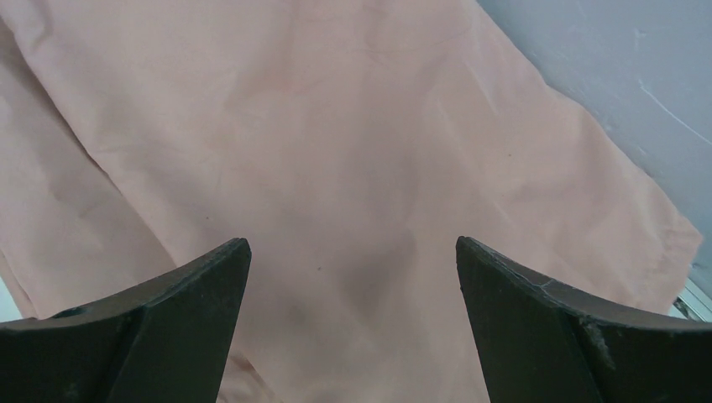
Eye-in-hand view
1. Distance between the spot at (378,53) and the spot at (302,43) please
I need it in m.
Best guess: 0.051 m.
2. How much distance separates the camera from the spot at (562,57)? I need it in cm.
Approximately 26.1 cm.
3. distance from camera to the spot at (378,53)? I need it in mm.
It's 245 mm away.
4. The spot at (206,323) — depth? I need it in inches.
The camera is 4.2 in from the spot at (206,323).
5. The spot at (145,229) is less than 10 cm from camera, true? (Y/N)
N
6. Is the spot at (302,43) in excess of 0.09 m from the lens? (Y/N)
Y
